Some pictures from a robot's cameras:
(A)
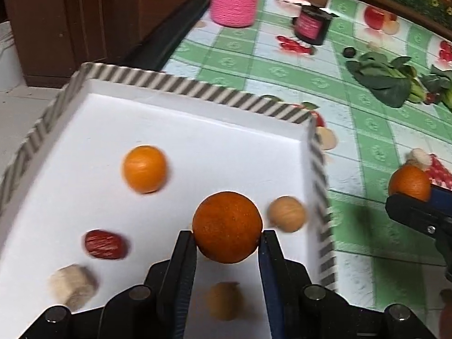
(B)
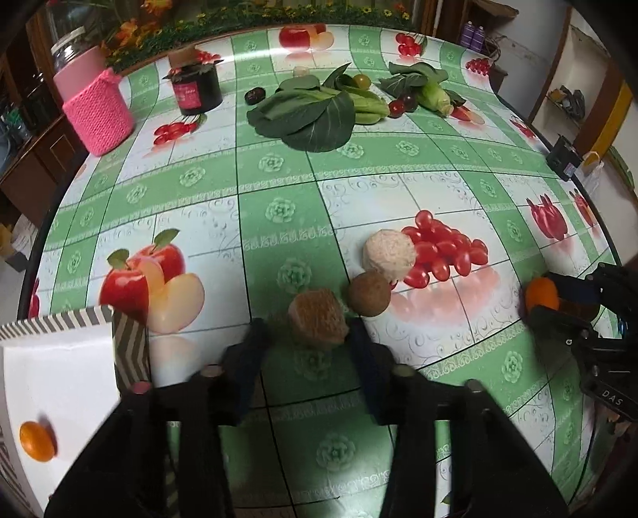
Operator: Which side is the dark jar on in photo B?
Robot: left
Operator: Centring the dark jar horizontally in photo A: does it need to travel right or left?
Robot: left
